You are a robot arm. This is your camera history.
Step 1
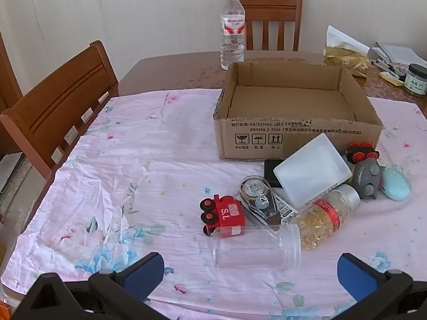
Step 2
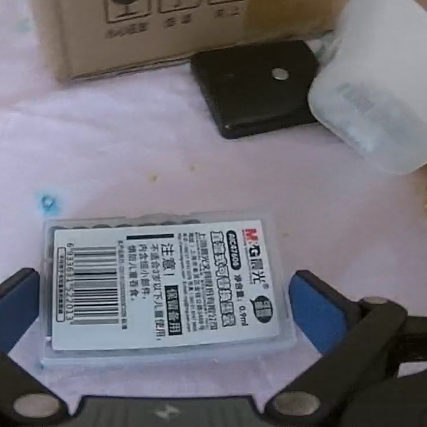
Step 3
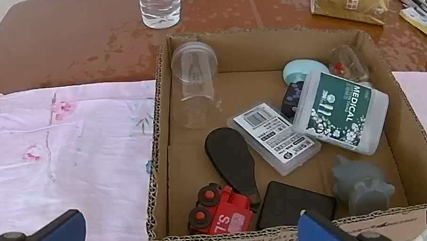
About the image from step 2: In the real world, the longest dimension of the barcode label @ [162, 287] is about 77 millimetres.
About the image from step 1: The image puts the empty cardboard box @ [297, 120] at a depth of 357 millimetres.
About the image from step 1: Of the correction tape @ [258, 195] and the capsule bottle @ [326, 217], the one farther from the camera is the correction tape.
